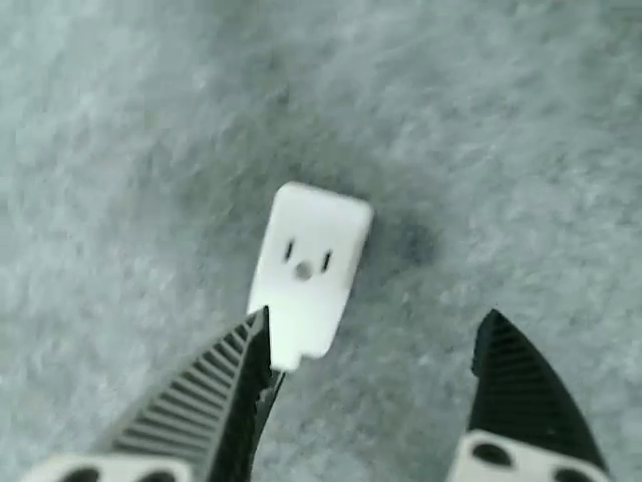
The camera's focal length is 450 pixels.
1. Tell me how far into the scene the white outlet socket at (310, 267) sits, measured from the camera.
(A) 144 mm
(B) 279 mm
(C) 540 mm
A
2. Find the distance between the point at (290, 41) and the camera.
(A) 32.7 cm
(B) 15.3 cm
B
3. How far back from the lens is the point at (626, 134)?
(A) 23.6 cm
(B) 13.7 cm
B
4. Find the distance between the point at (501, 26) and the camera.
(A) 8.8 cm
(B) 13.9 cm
B
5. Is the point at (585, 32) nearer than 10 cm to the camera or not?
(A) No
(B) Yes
A
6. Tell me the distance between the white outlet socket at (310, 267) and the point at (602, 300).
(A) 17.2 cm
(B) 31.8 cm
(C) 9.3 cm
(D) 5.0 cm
C
